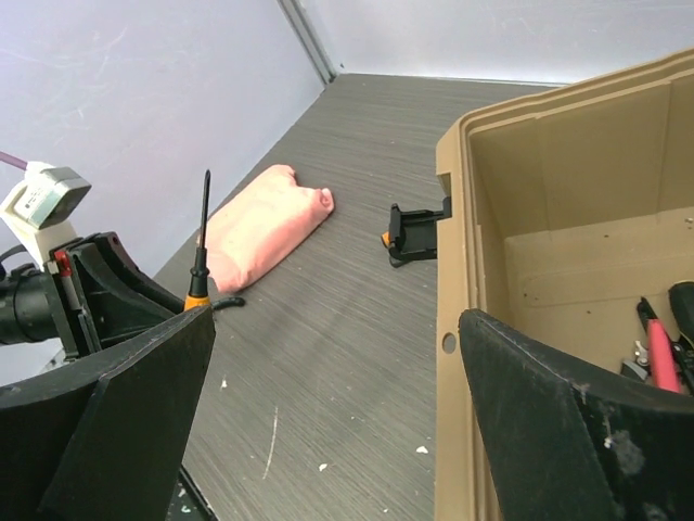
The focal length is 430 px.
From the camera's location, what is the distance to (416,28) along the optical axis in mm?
706

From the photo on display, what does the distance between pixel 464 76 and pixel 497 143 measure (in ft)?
1.33

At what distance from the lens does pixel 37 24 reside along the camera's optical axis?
1.980ft

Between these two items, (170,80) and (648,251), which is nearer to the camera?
(648,251)

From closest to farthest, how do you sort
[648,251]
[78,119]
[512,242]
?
[648,251] → [512,242] → [78,119]

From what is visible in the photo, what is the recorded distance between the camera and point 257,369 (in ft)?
1.79

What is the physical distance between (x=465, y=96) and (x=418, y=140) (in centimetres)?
10.7

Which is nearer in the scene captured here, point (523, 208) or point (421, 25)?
point (523, 208)

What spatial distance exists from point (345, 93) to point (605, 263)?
0.60 meters

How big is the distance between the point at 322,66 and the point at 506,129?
0.67 meters

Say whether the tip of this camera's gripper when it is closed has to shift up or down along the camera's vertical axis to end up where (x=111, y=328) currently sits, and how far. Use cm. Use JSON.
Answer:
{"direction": "down", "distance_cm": 3.3}

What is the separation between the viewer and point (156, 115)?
29.44 inches

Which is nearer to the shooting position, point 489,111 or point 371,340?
point 489,111

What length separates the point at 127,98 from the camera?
0.71 meters

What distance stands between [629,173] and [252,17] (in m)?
0.71

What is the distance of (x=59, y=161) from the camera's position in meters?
0.67

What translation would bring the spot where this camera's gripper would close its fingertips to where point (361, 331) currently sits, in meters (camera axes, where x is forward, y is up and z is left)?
(0.359, -0.061, -0.027)

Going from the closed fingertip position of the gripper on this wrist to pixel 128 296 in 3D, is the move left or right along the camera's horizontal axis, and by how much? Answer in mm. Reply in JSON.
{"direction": "left", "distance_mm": 167}

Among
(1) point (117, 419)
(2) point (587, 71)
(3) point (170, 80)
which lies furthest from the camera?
(3) point (170, 80)

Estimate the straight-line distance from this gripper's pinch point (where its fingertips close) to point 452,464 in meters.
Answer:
0.13

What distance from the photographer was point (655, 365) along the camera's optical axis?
1.080 feet

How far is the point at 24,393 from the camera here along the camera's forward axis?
72 mm

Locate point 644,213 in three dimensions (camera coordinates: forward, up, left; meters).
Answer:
(0.420, 0.052, -0.302)

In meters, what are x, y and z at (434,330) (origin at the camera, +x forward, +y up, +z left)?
(0.466, -0.071, -0.102)

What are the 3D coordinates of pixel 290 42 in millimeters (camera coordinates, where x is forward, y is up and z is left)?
(871, 457, 105)

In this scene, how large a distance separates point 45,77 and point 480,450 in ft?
2.48

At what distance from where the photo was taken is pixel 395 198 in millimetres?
611
